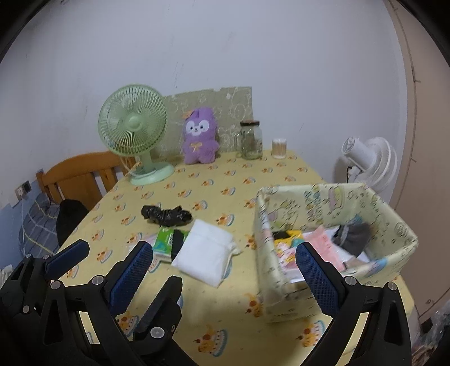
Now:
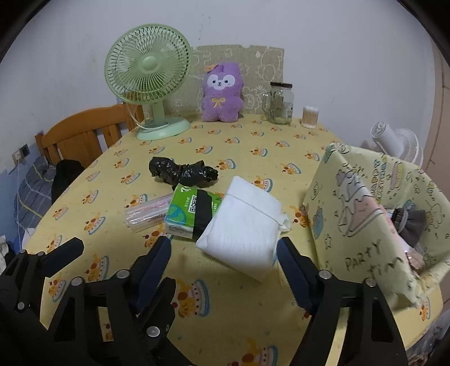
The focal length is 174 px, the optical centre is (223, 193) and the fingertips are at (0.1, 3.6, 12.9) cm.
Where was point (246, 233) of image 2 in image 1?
[203, 257]
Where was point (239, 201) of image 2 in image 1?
[198, 236]
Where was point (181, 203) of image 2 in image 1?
[163, 239]
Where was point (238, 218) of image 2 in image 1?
[197, 247]
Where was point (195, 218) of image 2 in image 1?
[172, 248]
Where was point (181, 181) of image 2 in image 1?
[165, 223]
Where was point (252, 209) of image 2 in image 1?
[207, 241]
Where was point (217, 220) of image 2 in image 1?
[182, 249]
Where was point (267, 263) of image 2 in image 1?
[218, 275]
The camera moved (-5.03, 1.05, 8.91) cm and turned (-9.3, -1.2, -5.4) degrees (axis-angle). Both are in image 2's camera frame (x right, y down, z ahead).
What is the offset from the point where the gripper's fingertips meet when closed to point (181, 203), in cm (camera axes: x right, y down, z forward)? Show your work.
Match in image 1: (163, 239)
Lens distortion: too large to triangulate
Depth ≈ 17.3 cm
Right of the camera = (x - centre x) × depth / focal length = (181 - 223) × 17.3 / 174 = -4.2 cm
Down from the camera = (y - centre y) × depth / focal length = (203 - 193) × 17.3 / 174 = 1.0 cm
Offset = (right, down, depth) - fingertips = (-4.2, 1.0, 17.3) - (0.1, 3.6, 12.9) = (-4.3, -2.6, 4.4) cm
Would closing now pinch that exact spot? no
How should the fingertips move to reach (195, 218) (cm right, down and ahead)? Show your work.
Match in image 1: (172, 248)
Lens distortion: too large to triangulate
Depth ≈ 16.7 cm
Right of the camera = (x - centre x) × depth / focal length = (195 - 223) × 16.7 / 174 = -2.7 cm
Down from the camera = (y - centre y) × depth / focal length = (218 - 193) × 16.7 / 174 = 2.4 cm
Offset = (right, down, depth) - fingertips = (-2.7, 2.4, 16.7) - (0.1, 3.6, 12.9) = (-2.8, -1.2, 3.8) cm
Would closing now pinch that exact spot? no
